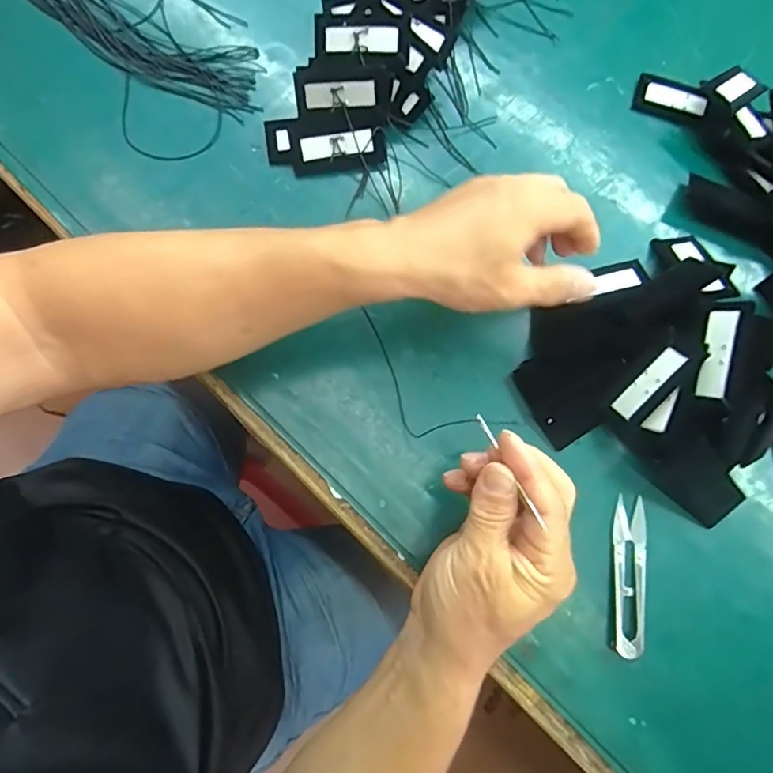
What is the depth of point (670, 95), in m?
0.453
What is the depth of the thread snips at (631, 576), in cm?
36.4
